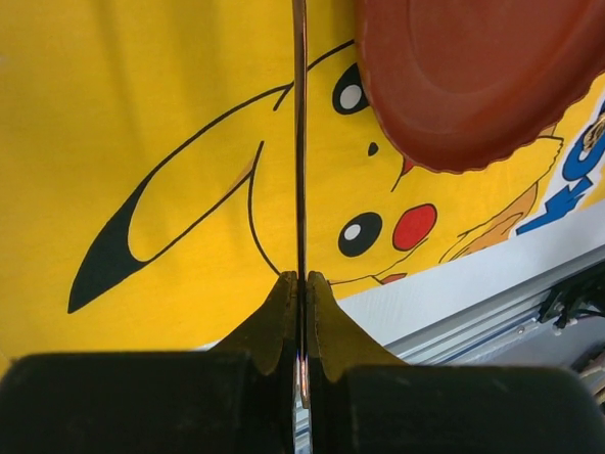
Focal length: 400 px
- camera range to the spot at pixel (x=400, y=58): 0.164 m
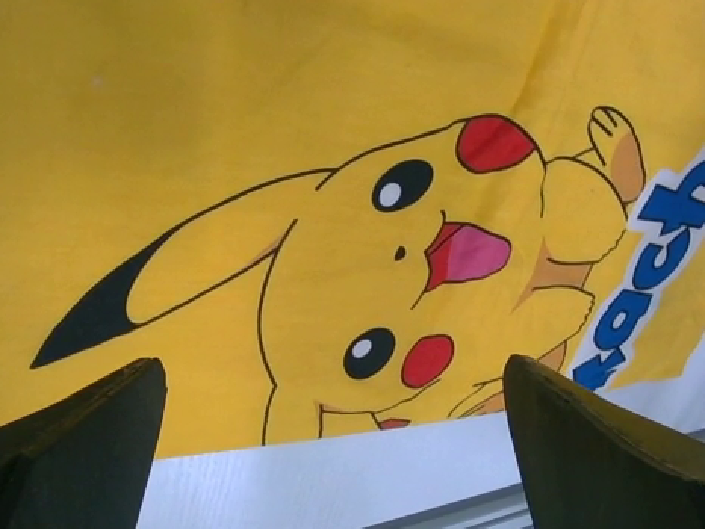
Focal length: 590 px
- camera range to the spot at pixel (x=342, y=493): 0.358 m
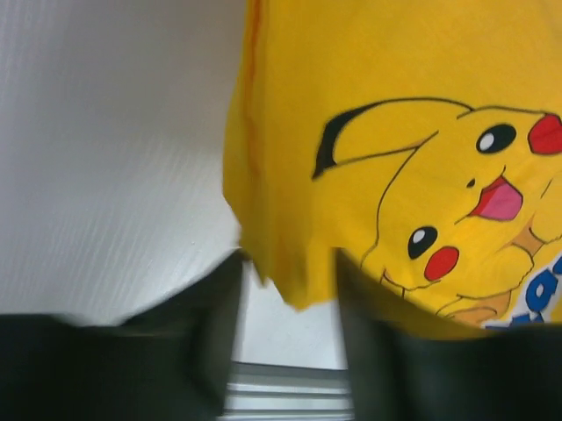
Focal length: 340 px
- camera range to the spot at pixel (x=412, y=320): 0.072 m
